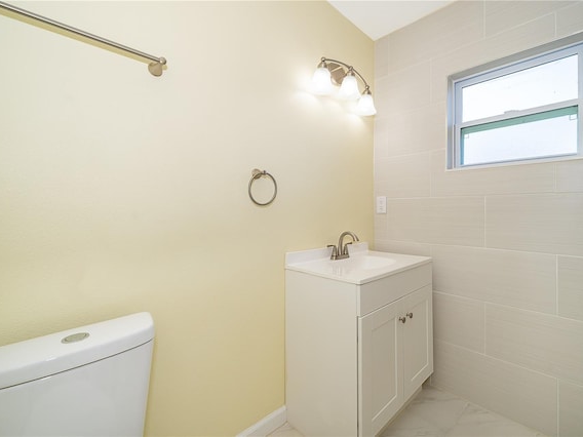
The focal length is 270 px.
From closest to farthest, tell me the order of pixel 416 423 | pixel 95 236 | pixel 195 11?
1. pixel 95 236
2. pixel 195 11
3. pixel 416 423

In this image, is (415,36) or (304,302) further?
(415,36)

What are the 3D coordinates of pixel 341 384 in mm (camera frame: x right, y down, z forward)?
(217, 710, 1138)

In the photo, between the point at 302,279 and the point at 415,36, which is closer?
the point at 302,279

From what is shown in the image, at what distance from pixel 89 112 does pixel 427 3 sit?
6.28 ft

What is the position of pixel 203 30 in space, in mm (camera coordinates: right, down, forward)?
(-361, -784, 1142)

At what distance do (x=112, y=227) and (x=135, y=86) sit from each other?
1.63 feet

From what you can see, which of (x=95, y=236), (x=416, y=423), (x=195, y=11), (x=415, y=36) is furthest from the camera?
(x=415, y=36)

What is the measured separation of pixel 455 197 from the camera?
5.13ft

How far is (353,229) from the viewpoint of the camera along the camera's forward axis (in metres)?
1.81

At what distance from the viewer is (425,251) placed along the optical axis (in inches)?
67.0

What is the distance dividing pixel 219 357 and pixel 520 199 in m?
1.66

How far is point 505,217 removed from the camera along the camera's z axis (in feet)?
4.53

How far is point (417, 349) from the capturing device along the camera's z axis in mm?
1408

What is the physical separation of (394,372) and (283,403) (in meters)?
0.59

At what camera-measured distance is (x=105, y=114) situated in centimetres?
92

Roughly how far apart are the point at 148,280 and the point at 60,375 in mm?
347

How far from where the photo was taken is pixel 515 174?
4.41 ft

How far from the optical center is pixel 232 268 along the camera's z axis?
3.99 feet

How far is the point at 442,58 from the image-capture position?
1.63 meters

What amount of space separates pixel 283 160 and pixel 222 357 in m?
0.97

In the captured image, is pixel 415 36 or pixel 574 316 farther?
pixel 415 36

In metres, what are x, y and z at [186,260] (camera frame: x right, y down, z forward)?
(-0.41, 0.17, 1.09)
